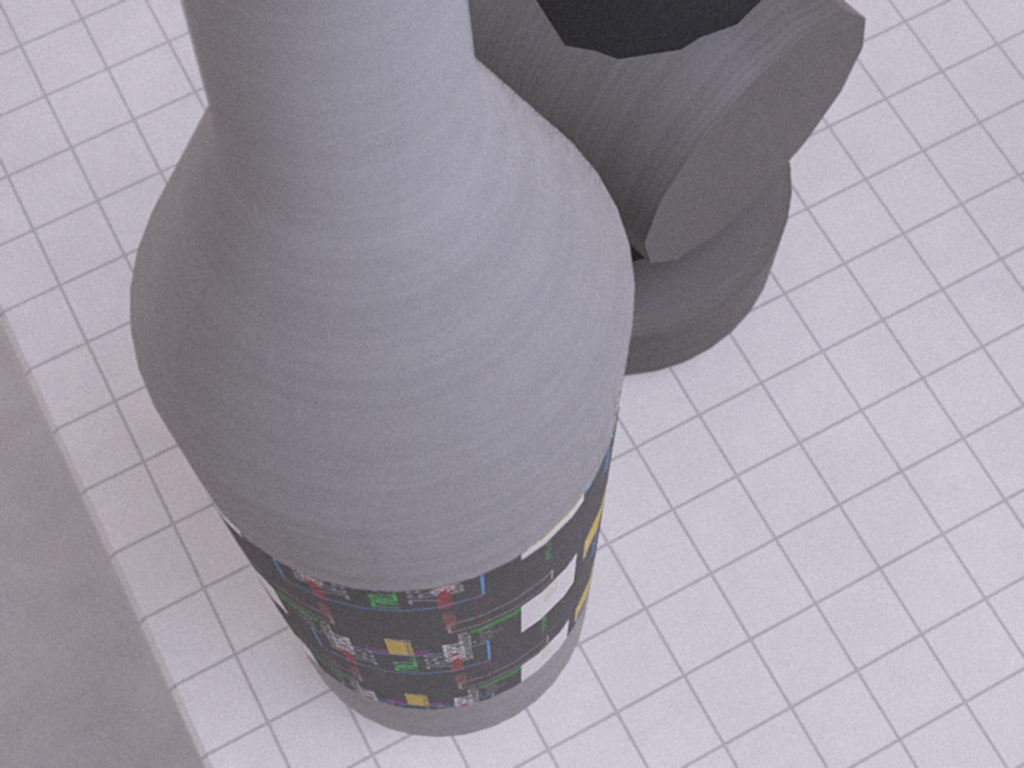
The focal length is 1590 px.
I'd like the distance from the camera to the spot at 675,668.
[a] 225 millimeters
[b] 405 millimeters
b
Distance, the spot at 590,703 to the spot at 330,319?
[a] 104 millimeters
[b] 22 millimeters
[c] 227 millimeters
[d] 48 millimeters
c
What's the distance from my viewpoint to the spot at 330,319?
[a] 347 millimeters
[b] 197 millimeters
b
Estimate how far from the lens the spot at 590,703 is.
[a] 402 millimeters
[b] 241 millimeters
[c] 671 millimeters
a
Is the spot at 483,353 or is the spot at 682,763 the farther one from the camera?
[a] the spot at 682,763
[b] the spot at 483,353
a
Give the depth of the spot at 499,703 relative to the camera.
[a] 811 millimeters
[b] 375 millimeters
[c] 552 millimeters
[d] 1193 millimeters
b
